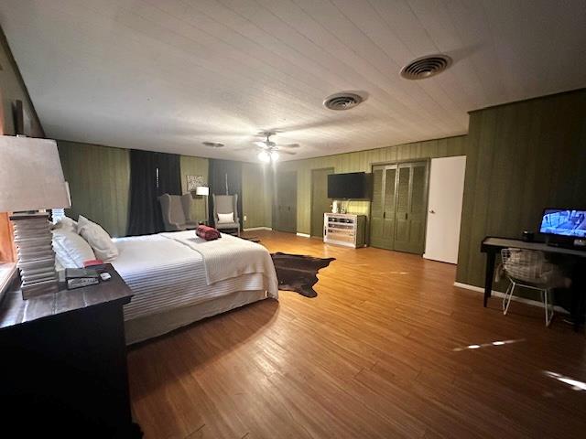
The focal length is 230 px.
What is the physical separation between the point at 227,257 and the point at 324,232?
4.05 m

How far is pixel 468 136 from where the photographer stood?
3094 mm

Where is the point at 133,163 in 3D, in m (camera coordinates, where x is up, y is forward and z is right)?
(1.35, 5.57, -3.83)

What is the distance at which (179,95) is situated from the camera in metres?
2.52

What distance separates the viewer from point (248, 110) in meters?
2.96

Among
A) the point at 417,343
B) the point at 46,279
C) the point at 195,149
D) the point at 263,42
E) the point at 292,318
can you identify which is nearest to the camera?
the point at 46,279

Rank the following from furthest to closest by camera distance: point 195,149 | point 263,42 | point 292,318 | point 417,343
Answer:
point 195,149 → point 292,318 → point 417,343 → point 263,42

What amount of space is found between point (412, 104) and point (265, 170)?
5.79 m

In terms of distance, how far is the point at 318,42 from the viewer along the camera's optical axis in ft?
5.44

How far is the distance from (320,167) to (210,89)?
452 cm

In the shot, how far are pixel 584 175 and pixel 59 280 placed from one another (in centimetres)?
457

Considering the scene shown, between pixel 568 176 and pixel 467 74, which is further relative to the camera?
pixel 568 176

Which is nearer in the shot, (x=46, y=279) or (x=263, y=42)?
(x=46, y=279)

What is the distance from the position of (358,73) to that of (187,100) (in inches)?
73.7

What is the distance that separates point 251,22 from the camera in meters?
1.46

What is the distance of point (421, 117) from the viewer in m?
3.25

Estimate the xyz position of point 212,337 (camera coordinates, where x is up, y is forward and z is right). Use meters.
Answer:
(-1.09, 2.15, -0.74)

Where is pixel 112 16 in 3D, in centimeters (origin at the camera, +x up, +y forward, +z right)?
(124, 141, -110)

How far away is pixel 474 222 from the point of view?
3123 mm

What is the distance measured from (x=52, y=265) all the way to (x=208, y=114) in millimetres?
2498

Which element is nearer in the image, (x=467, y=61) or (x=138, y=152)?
(x=467, y=61)

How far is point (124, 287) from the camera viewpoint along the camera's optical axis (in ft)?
4.22

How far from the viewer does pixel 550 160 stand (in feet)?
8.50
